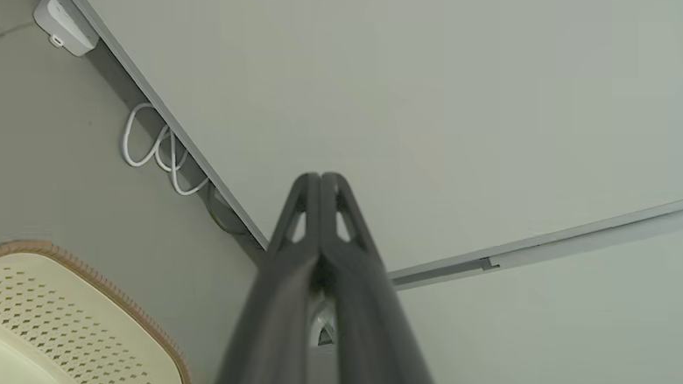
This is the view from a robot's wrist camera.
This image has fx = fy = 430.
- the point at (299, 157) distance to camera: 30.1 inches
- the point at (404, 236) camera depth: 34.6 inches
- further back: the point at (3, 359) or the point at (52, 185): the point at (52, 185)
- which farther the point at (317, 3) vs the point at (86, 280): the point at (317, 3)
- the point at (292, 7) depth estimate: 23.4 inches
